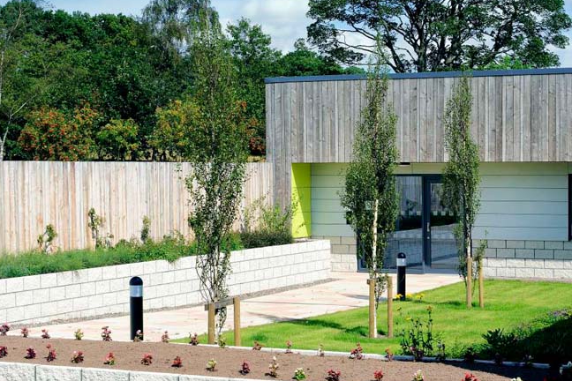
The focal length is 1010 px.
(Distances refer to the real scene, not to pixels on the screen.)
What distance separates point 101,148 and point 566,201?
18.5 metres

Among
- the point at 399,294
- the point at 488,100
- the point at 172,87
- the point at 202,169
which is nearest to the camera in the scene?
the point at 202,169

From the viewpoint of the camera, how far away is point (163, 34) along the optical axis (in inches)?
1893

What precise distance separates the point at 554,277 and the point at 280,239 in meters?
6.33

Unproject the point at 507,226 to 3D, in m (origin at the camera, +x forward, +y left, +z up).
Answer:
(23.77, -5.18, -0.84)

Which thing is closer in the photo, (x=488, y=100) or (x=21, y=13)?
(x=488, y=100)

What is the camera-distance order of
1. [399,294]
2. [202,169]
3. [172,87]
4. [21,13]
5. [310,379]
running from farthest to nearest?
[21,13] > [172,87] > [399,294] > [202,169] > [310,379]

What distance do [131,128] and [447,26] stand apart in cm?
1897

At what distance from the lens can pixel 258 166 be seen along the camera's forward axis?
24.7m

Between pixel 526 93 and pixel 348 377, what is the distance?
1557 centimetres

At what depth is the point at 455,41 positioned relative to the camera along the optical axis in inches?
1960

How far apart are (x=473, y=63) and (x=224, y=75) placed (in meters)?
38.7

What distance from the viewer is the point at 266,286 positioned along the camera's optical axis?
20947mm

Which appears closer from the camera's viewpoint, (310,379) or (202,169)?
(310,379)

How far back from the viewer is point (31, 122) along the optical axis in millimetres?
33039

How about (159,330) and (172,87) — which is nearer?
(159,330)

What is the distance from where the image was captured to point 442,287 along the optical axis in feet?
70.5

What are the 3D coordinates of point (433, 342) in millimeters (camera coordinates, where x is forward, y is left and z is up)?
(13001, -1892, -1948)

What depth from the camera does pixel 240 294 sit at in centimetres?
2007

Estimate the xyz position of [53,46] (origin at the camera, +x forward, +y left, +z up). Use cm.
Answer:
(4595, 1057, 656)

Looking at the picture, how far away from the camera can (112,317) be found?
16.9 meters

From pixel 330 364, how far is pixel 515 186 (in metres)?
15.6

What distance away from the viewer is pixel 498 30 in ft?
166
